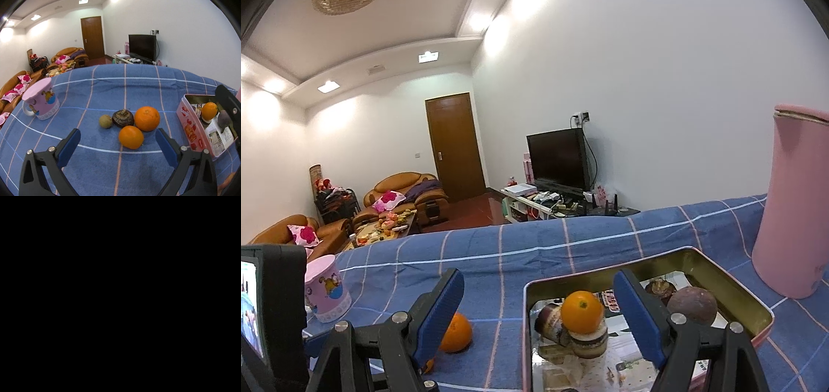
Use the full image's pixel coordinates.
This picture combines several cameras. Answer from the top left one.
Measured in 3D, the distance from the small tan fruit at (105, 123) to the pink lidded mug at (40, 100) is 0.165 metres.
In camera coordinates, the pink lidded mug at (40, 100) has a depth of 0.160 metres.
The dark brown wrinkled fruit at (123, 118) and the spot at pixel (51, 135) sit about 0.157 metres from each other.
The z-distance from the camera to the dark brown wrinkled fruit at (123, 118) is 0.161 metres.
The distance from the camera to the spot at pixel (171, 58) is 1.092 metres.
Of the spot at pixel (120, 180) and the spot at pixel (51, 135), the shallower in depth is the spot at pixel (120, 180).
Of the spot at pixel (130, 75) and the small tan fruit at (105, 123), the one with the larger depth is the spot at pixel (130, 75).
The pink tin at (189, 125) appears at a camera distance of 0.134 metres.
